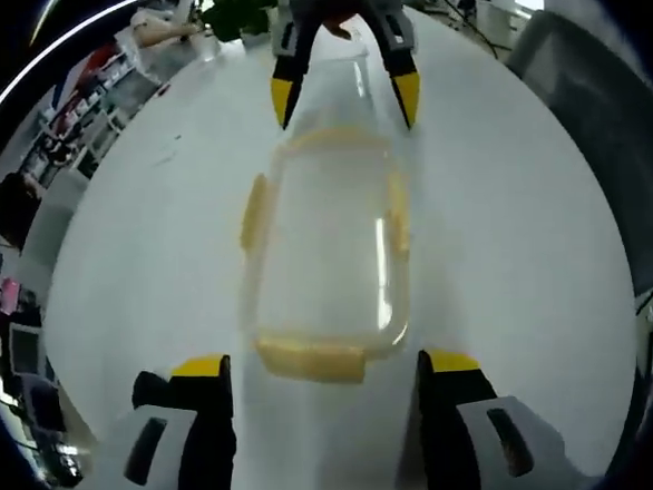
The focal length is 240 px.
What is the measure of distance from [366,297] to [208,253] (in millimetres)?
135

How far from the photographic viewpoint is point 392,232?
15.7 centimetres

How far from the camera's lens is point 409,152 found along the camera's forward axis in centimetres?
18.6

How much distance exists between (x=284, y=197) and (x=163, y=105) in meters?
0.690

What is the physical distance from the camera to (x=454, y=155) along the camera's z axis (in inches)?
6.89

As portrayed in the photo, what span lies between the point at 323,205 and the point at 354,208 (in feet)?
0.079

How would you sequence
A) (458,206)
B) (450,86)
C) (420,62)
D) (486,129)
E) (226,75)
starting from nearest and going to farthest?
(458,206) < (486,129) < (450,86) < (420,62) < (226,75)

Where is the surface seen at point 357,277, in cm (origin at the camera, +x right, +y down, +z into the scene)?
(1.9, 2.1, 14.8)

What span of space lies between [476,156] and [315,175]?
14.6 centimetres

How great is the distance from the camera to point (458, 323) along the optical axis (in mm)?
121

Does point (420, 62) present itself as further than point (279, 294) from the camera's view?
Yes

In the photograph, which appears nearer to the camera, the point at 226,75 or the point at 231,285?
the point at 231,285

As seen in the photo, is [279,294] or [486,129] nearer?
[279,294]

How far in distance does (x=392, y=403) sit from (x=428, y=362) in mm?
40

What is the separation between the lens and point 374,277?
0.146 metres

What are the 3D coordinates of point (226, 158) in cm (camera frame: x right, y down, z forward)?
(-11.3, -9.8, 24.0)

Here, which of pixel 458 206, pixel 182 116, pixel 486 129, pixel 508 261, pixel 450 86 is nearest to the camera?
pixel 508 261

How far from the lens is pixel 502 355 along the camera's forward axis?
4.09 inches

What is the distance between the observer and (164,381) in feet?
0.451

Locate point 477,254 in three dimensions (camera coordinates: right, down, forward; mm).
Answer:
(102, 6, 136)

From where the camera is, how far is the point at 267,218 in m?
0.184

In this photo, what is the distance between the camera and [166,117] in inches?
16.22

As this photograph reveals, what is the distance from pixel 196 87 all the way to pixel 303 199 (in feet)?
1.902
